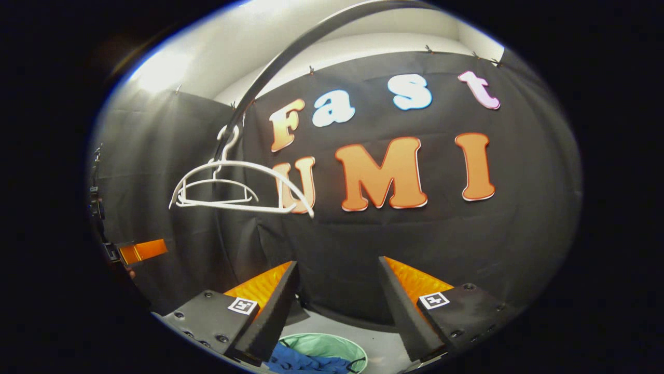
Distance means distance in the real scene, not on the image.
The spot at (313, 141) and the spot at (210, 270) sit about 1.053m from each other.
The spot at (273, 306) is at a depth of 0.072m.
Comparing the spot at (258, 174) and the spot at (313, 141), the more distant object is the spot at (258, 174).
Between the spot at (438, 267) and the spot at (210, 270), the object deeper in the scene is the spot at (210, 270).
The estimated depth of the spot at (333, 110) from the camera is 0.728m.
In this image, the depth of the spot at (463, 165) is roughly 0.481m.
